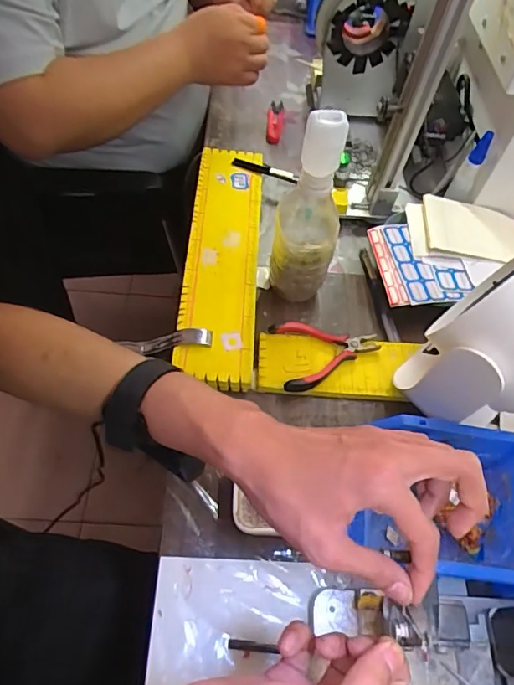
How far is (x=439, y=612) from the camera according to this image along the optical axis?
30.0 cm

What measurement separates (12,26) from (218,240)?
0.973 feet

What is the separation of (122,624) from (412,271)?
0.482 meters

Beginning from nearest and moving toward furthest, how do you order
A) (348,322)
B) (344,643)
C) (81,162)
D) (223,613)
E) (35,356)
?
(344,643) < (35,356) < (223,613) < (348,322) < (81,162)

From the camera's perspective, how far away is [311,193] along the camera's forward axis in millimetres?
467

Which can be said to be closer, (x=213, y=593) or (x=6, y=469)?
(x=213, y=593)

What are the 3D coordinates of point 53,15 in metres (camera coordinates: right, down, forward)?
(-0.220, -0.353, 0.534)

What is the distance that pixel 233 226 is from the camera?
59.5 centimetres

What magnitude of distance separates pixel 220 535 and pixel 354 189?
1.567 feet

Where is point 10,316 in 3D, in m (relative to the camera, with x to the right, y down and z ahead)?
(-0.188, -0.019, 0.377)

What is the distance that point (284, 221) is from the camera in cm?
54.2

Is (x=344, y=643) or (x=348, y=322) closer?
(x=344, y=643)

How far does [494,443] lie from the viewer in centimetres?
42.8

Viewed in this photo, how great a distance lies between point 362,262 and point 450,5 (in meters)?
0.276

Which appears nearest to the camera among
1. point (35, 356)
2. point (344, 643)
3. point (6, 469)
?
point (344, 643)

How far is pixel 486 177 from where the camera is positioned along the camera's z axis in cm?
59.1

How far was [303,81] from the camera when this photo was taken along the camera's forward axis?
85.6 cm

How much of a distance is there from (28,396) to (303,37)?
92.1 cm

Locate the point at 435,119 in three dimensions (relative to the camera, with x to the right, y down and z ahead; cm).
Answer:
(22.7, -28.3, 62.7)

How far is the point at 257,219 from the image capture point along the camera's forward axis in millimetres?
612

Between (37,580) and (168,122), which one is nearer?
(37,580)

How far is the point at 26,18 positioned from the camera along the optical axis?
0.506 metres

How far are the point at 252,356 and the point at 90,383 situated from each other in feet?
0.688
